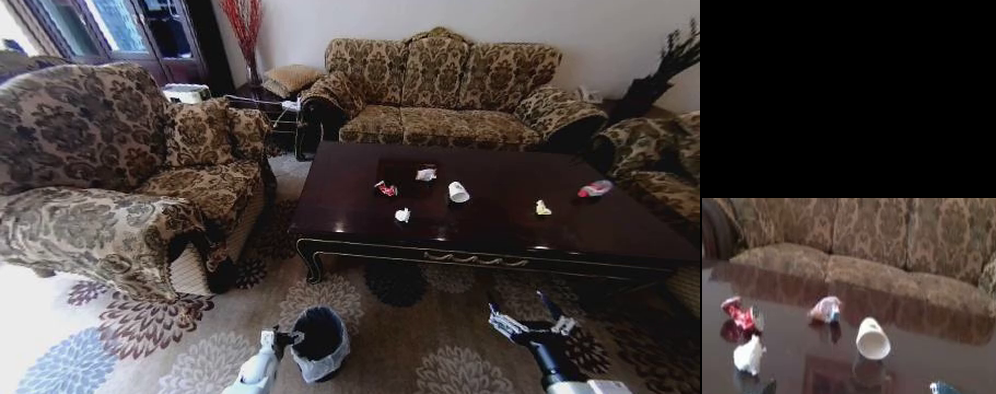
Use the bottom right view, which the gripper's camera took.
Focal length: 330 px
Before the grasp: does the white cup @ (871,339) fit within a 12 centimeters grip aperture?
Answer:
Yes
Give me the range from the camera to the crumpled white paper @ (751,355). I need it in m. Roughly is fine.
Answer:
0.68
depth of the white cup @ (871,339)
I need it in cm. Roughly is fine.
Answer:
86
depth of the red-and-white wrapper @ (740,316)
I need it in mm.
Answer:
871
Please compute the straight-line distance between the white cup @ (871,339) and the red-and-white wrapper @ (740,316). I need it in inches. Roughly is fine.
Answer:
14
